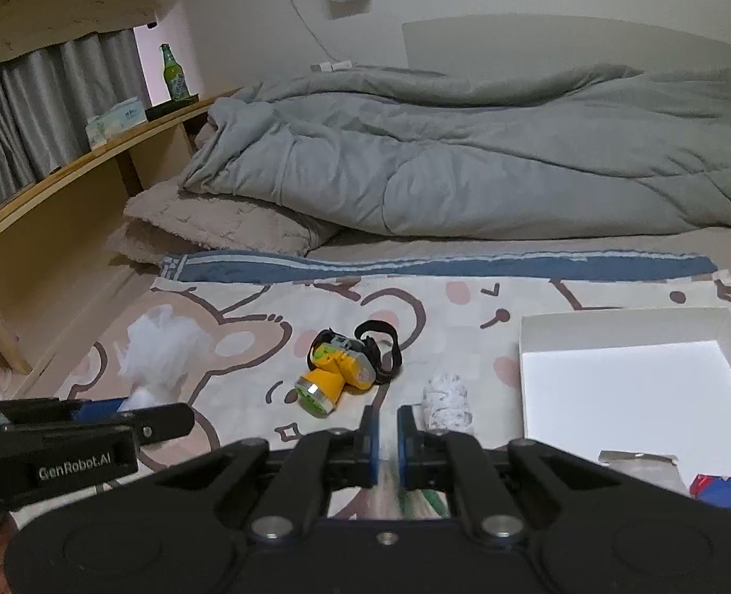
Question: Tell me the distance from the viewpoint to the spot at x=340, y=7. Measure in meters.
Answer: Approximately 0.960 metres

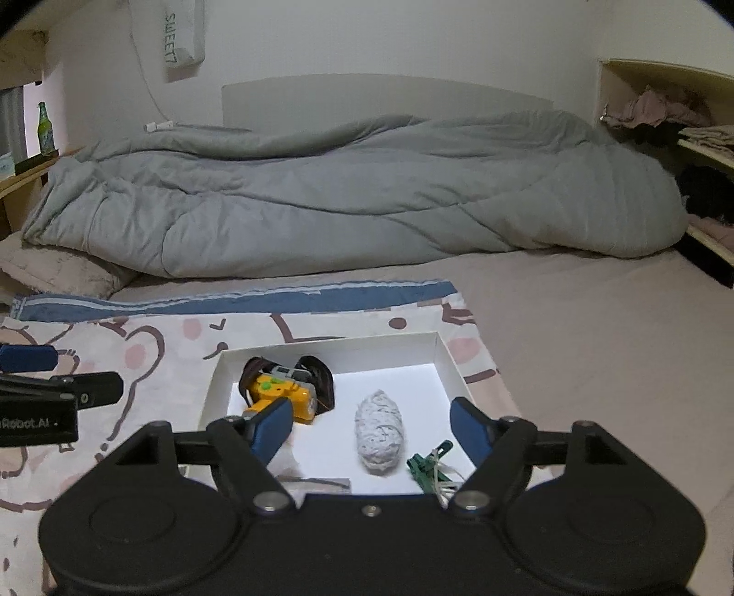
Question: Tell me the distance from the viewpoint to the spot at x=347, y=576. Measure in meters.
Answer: Approximately 0.039 metres

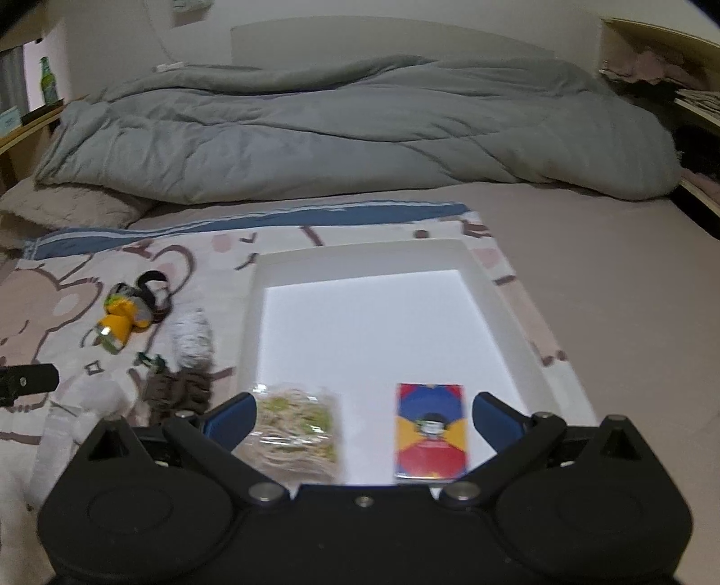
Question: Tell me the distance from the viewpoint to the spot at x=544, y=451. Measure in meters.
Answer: Approximately 0.068 metres

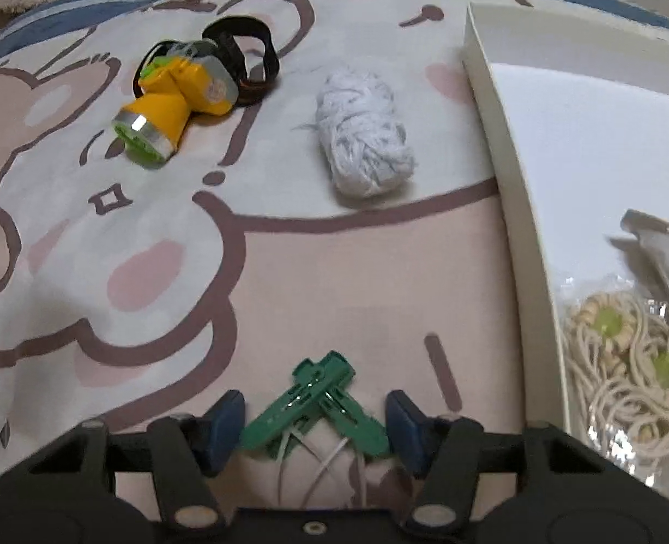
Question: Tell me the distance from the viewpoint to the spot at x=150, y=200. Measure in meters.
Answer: Approximately 0.236 metres

